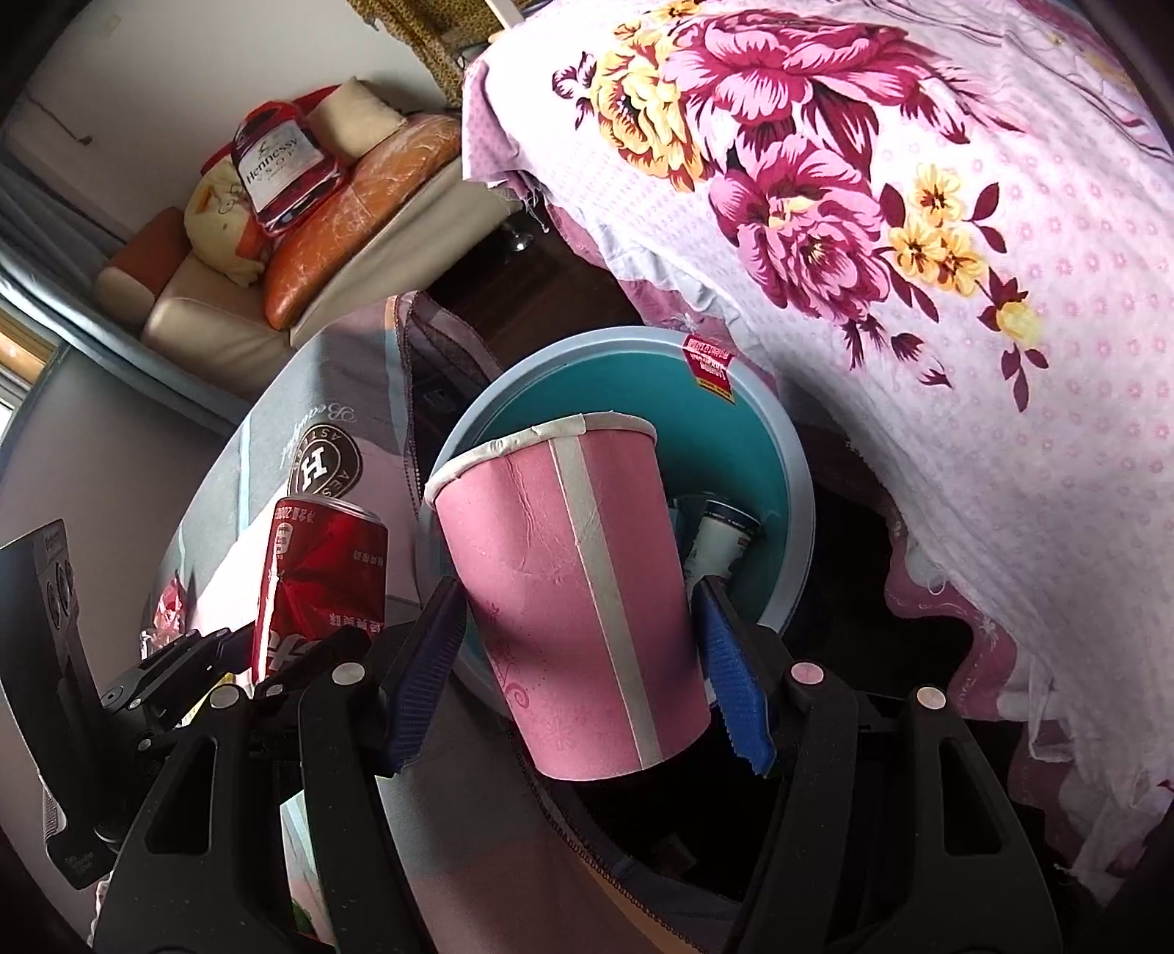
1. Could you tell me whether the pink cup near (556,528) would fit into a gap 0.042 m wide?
No.
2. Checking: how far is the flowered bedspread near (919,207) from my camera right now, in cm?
11.4 cm.
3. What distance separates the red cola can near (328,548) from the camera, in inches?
6.6 in.
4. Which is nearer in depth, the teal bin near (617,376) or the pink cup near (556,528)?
The pink cup.
